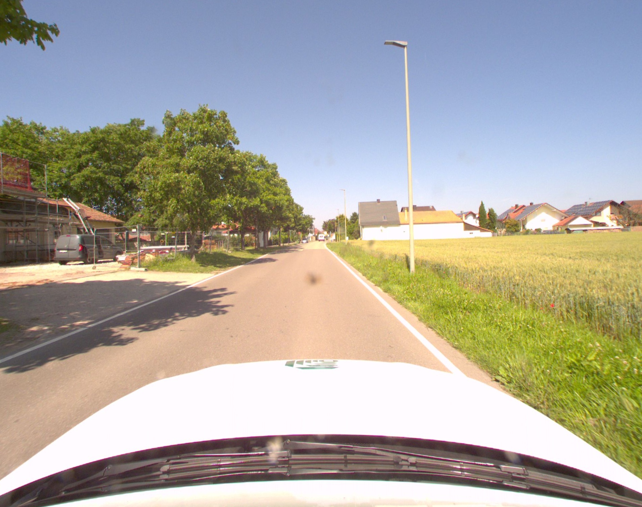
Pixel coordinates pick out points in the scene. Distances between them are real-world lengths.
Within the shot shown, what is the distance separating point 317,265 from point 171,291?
888 cm

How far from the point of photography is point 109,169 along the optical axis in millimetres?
36684

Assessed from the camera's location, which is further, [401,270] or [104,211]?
[104,211]

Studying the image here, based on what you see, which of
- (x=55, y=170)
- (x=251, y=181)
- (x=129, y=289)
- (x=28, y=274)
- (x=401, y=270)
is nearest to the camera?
(x=129, y=289)

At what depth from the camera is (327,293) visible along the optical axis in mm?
8729

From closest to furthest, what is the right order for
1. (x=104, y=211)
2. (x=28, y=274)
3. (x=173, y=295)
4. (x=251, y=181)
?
1. (x=173, y=295)
2. (x=28, y=274)
3. (x=251, y=181)
4. (x=104, y=211)

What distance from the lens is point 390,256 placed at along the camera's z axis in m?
19.2

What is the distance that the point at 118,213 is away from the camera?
3785cm

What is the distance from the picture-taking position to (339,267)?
1616 cm

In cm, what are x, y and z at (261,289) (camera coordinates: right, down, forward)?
(-176, 105, 963)

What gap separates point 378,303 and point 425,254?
889 centimetres

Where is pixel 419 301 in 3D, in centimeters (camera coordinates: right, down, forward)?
(202, 96, 686)

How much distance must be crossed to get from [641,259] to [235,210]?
89.6 feet

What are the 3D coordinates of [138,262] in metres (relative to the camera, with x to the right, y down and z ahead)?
(-8.68, 0.41, 15.13)

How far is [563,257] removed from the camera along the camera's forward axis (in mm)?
13041

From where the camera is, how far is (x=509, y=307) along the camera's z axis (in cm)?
583

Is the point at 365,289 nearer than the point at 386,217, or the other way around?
the point at 365,289

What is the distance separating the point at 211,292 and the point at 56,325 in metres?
3.80

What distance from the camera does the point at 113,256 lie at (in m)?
21.3

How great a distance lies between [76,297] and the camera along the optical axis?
26.8 feet

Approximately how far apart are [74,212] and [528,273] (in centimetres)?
3270

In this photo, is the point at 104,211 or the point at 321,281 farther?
the point at 104,211

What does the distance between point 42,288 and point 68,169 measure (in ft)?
112
